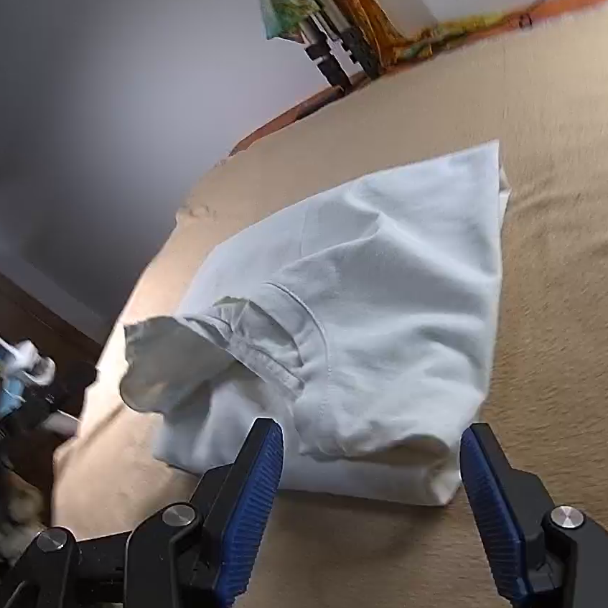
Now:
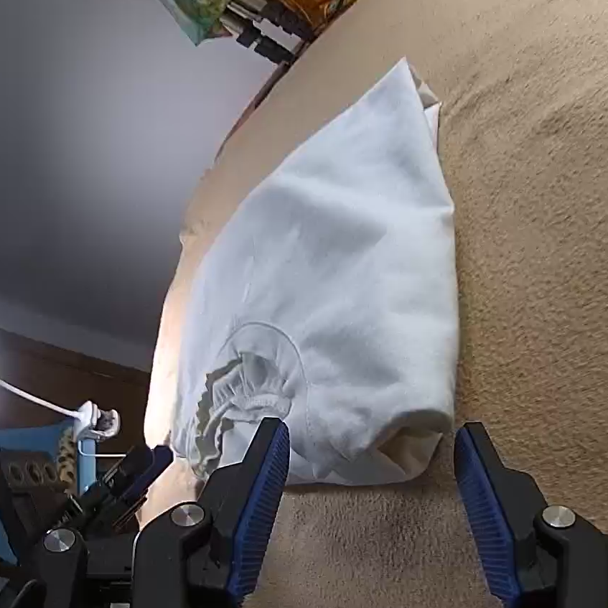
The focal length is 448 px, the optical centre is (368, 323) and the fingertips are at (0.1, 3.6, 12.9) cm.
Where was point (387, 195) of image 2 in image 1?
[451, 252]
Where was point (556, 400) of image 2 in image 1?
[573, 465]
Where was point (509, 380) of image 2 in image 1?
[535, 442]
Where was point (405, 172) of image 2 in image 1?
[473, 238]
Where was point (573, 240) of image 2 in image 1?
out of view
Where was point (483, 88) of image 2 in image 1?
[555, 194]
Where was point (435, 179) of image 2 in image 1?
[496, 255]
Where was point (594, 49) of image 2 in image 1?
out of view
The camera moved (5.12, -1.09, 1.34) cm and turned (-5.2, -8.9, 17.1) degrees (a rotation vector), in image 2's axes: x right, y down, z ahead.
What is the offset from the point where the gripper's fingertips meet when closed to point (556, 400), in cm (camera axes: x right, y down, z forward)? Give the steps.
Match in image 1: (573, 465)
Lens distortion: too large to triangulate
Estimated depth ≈ 12.2 cm
Right of the camera ≈ 5.5 cm
Down from the camera ≈ 2.3 cm
From the fingertips = (right, down, depth) − fingertips = (5.5, 2.3, 12.2) − (0.1, 3.6, 12.9) = (5.4, -1.3, -0.7) cm
Is that point where the fingertips would close? no
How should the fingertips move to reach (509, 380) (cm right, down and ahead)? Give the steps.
Match in image 1: (535, 442)
Lens distortion: too large to triangulate
Estimated depth ≈ 13.6 cm
Right of the camera ≈ 4.5 cm
Down from the camera ≈ 1.8 cm
From the fingertips = (right, down, depth) − fingertips = (4.5, 1.8, 13.6) − (0.1, 3.6, 12.9) = (4.4, -1.8, 0.7) cm
Is that point where the fingertips would close? maybe
